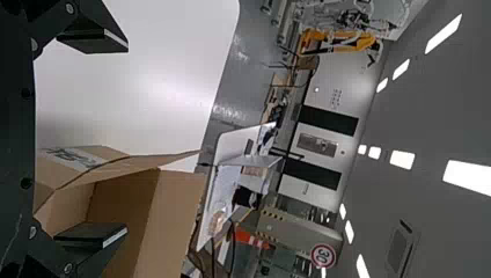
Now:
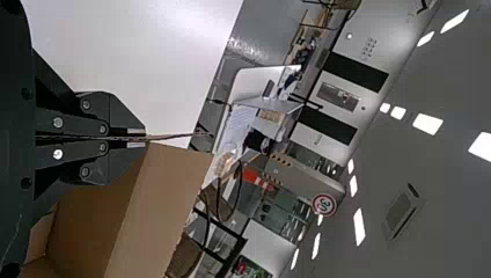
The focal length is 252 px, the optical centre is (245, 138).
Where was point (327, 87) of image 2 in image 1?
[305, 137]
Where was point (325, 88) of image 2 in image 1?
[304, 138]
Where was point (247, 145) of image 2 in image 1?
[236, 202]
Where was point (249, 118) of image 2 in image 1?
[235, 176]
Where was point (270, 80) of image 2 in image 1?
[249, 139]
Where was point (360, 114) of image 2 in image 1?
[341, 158]
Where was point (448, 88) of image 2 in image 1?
[411, 125]
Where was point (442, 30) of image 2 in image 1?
[394, 77]
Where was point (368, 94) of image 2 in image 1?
[344, 138]
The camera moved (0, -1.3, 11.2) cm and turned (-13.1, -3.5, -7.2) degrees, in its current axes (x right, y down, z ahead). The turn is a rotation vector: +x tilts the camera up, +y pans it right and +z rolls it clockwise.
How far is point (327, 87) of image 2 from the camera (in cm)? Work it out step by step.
Same point in image 1: (305, 137)
Lens distortion: small
Without the rotation = (305, 137) rotated by (13.1, 3.5, 7.2) degrees = (327, 87)
Parallax in x = 327 − 327 = 0 px, too small to triangulate
Estimated depth ≈ 1009.1 cm
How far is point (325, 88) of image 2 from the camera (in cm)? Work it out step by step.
Same point in image 1: (304, 138)
Lens distortion: small
Without the rotation = (304, 138) rotated by (13.1, 3.5, 7.2) degrees = (325, 88)
Parallax in x = 325 − 325 = 0 px, too small to triangulate
Estimated depth ≈ 1012.6 cm
